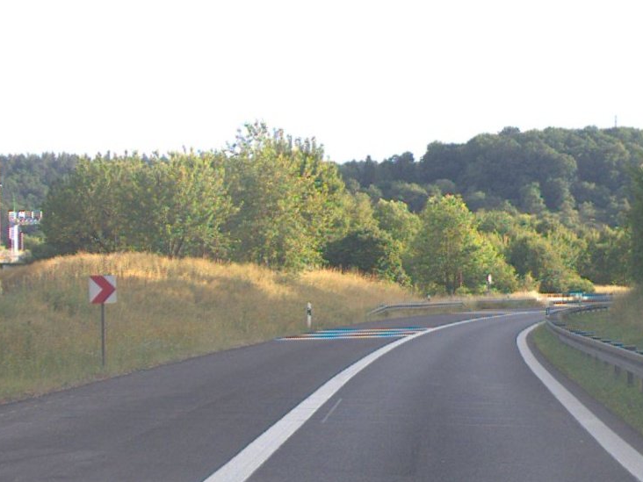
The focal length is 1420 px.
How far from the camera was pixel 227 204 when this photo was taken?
7549 cm

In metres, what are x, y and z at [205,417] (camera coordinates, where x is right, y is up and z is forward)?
(-1.39, -2.04, 17.28)

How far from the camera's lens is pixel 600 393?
21.8 m

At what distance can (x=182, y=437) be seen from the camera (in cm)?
1482

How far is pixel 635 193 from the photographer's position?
194 feet

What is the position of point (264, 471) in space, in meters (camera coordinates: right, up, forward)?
(-0.48, -1.87, 12.17)

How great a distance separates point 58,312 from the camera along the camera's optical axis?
1492 inches

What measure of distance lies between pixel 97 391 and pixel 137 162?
177 ft

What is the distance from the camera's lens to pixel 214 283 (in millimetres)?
57241

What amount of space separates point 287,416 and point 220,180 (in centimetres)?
6026

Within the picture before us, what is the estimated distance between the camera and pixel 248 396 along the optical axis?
2072 centimetres

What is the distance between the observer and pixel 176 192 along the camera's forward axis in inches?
2918

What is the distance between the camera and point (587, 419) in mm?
17401

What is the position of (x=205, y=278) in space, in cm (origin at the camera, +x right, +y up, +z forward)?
(-481, -150, 5989)

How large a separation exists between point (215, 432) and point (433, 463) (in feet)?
11.2

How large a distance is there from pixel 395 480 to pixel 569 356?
1974 centimetres
